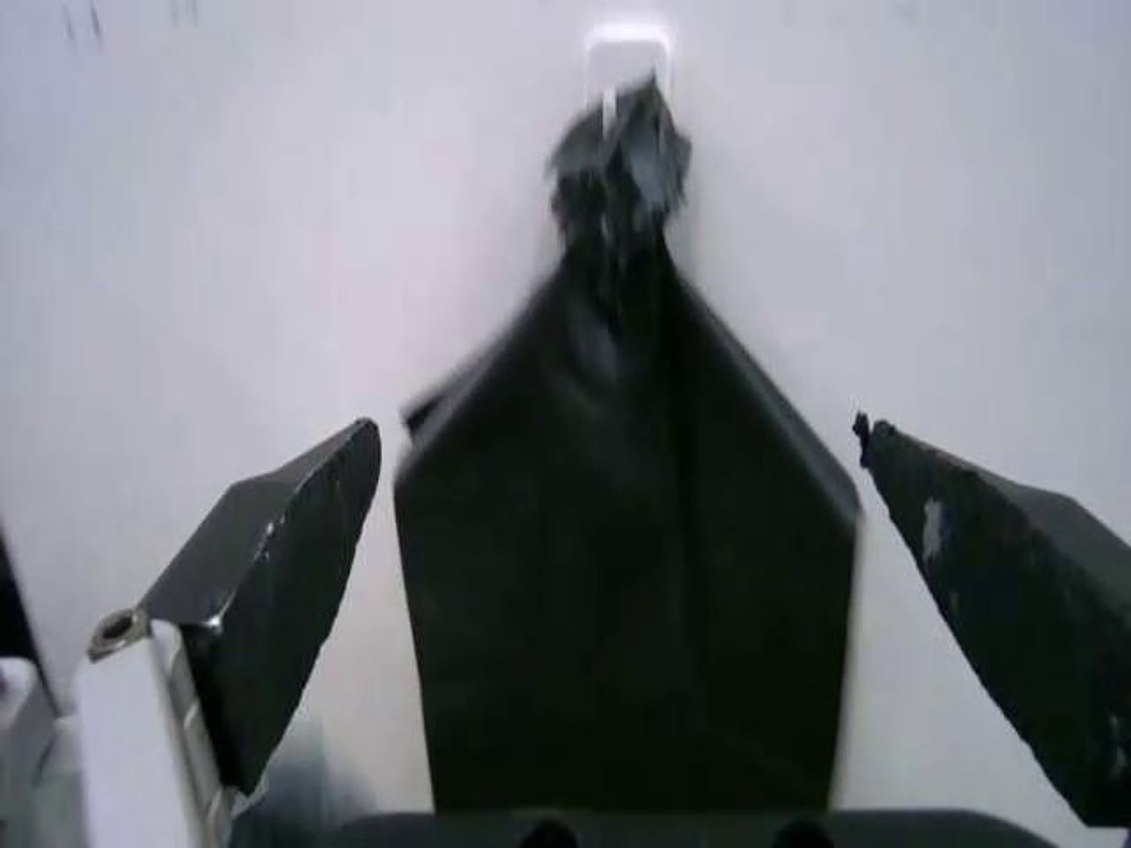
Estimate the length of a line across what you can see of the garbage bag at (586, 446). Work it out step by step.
Actual size ~ 25.8 cm
Endpoints: (412, 446), (822, 446)
Apparent size = 822 - 412 = 410 px
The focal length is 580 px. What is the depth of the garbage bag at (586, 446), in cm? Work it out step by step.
Depth = focal length * actual size / apparent size = 580 * 25.8 / 410 = 36.5 cm
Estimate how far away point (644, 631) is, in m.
0.380
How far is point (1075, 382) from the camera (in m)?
0.298
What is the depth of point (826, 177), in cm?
31.3
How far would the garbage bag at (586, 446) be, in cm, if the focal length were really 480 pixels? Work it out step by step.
Depth = focal length * actual size / apparent size = 480 * 25.8 / 410 = 30.2 cm
